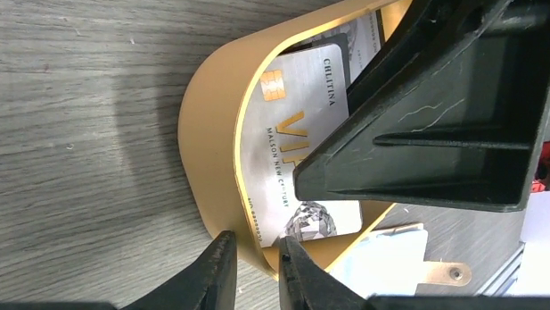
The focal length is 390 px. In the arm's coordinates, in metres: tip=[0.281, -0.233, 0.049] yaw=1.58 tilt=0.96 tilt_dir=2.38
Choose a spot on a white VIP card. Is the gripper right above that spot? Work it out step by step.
White VIP card: at (297, 110)
Spot straight below the gripper: (203, 219)
Error right in the image ~ 0.021 m
Error up in the image ~ 0.049 m
Image right, in the arm's axes = (cos(yaw), sin(yaw)) = (cos(1.58), sin(1.58)) = (-0.009, 1.000)
Image up, in the arm's axes = (-sin(yaw), cos(yaw)) = (-1.000, -0.009)
Move = error right * image right + error up * image up = 0.021 * (-0.009, 1.000) + 0.049 * (-1.000, -0.009) = (-0.049, 0.021) m
Target = tip + move = (0.281, -0.233) + (-0.049, 0.021) = (0.232, -0.212) m
Distance to move = sqrt((-0.049)**2 + 0.021**2) = 0.053 m
Lined up (within 0.02 m)? 0.053 >= 0.02, so no
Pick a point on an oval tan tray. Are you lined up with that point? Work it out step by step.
Oval tan tray: at (226, 78)
Spot straight below the gripper: (203, 219)
Error right in the image ~ -0.012 m, ignoring height (the point only appears right of the landing spot because of the viewpoint)
Error up in the image ~ 0.060 m
Image right, in the arm's axes = (cos(yaw), sin(yaw)) = (cos(1.58), sin(1.58)) = (-0.009, 1.000)
Image up, in the arm's axes = (-sin(yaw), cos(yaw)) = (-1.000, -0.009)
Move = error right * image right + error up * image up = -0.012 * (-0.009, 1.000) + 0.060 * (-1.000, -0.009) = (-0.060, -0.013) m
Target = tip + move = (0.281, -0.233) + (-0.060, -0.013) = (0.221, -0.246) m
Distance to move = sqrt((-0.060)**2 + (-0.013)**2) = 0.061 m
Lined up (within 0.02 m)? 0.061 >= 0.02, so no
